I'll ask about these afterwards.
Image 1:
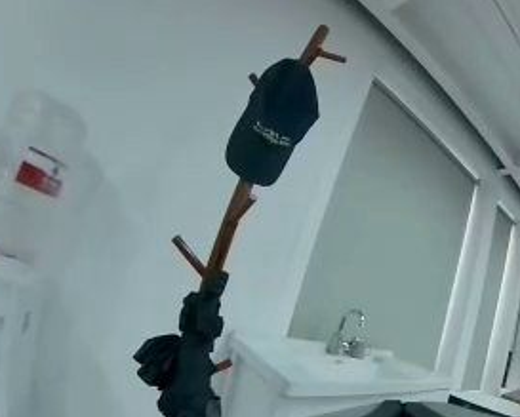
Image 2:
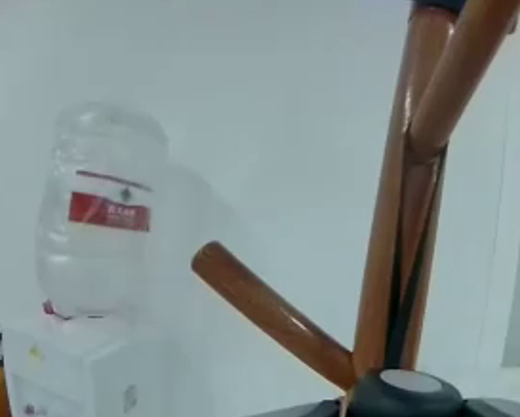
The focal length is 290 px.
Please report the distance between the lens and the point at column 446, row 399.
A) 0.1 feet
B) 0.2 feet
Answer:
B
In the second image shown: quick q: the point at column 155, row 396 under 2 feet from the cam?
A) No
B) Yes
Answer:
A
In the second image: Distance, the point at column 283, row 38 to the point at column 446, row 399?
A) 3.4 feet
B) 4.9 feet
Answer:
A
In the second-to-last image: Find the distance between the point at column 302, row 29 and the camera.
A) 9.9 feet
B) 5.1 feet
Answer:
B
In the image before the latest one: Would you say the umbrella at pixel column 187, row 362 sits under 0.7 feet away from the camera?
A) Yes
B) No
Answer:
B
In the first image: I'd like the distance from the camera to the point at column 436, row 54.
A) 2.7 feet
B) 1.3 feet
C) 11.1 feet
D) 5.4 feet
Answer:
D
